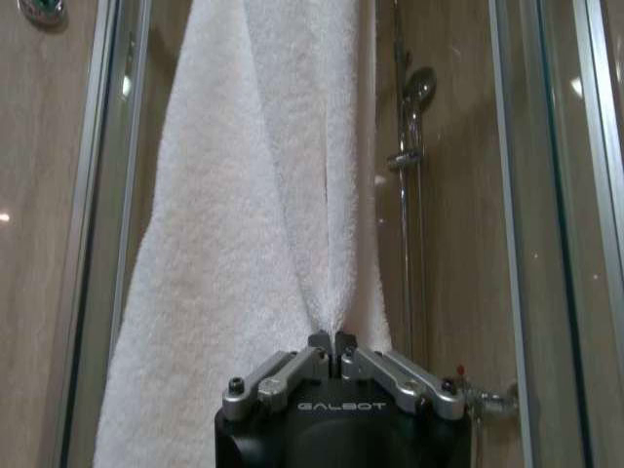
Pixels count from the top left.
Query: What distance separates point <80, 408> from the camera? (Unit: inches) Round it.
Result: About 26 inches
Query: Let me check the distance from point <417, 335> to point <459, 248>. (Unit: inches) Round it.
Result: About 9 inches
Query: What margin of depth does point <417, 335> have over point <22, 266>? (Unit: inches) Round it.
Result: About 9 inches
Query: Of point <25, 371> and point <428, 222>, which one is farther from the camera?
Result: Point <428, 222>
Query: distance camera point <459, 248>
(Unit: inches) Round it.
Result: About 35 inches
